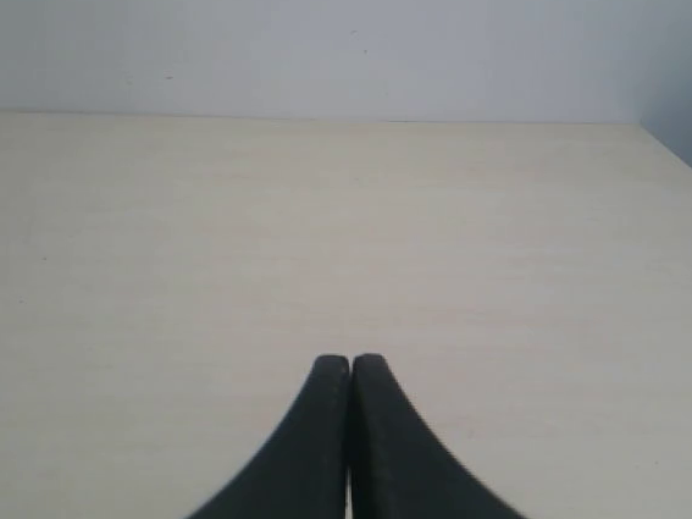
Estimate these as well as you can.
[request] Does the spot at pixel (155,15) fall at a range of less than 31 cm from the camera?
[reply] No.
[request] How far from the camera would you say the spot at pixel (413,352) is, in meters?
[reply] Roughly 0.379 m.
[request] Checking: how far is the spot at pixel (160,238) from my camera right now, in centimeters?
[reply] Roughly 46.2 cm.
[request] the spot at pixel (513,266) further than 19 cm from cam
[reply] Yes.
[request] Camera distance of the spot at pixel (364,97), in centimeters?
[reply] Roughly 64.5 cm.
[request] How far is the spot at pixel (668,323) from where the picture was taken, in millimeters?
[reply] Roughly 417 mm.
